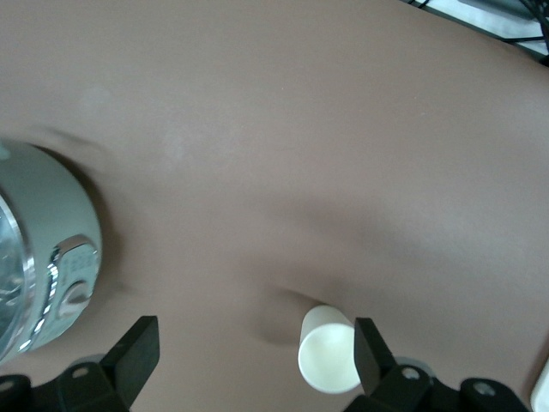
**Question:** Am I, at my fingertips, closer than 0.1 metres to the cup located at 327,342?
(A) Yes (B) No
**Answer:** B

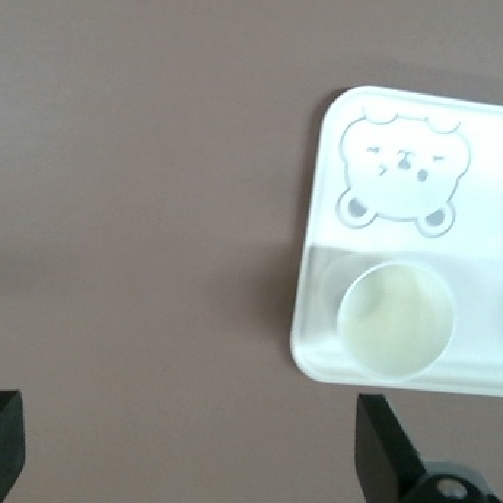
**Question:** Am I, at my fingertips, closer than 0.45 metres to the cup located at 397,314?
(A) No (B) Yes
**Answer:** B

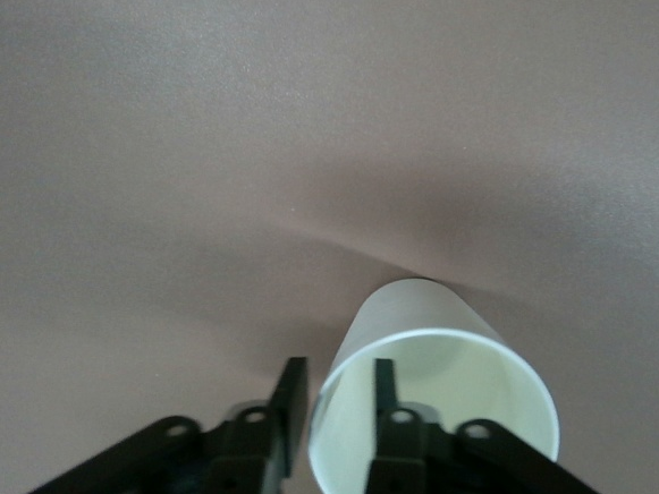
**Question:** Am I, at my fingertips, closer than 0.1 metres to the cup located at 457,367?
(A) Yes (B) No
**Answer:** A

